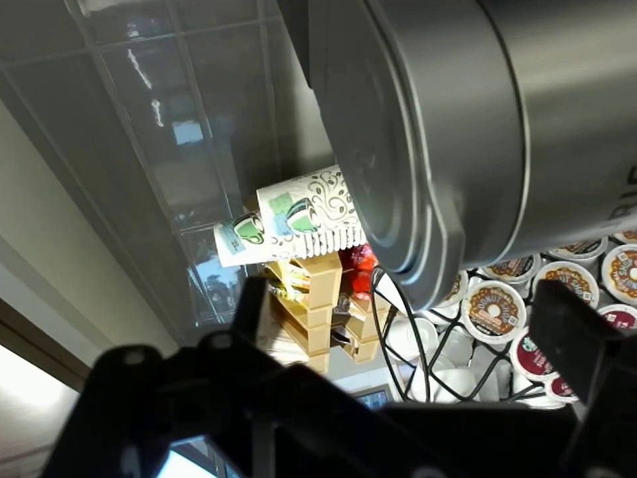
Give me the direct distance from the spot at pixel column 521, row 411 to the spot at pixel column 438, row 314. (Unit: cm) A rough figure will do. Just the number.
31
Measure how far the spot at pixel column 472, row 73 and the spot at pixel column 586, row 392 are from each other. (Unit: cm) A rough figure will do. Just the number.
10
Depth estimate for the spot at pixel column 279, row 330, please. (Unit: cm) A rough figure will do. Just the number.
123
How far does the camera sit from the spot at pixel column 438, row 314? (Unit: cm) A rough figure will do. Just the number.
40
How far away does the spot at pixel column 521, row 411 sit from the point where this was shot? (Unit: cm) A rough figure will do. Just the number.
10
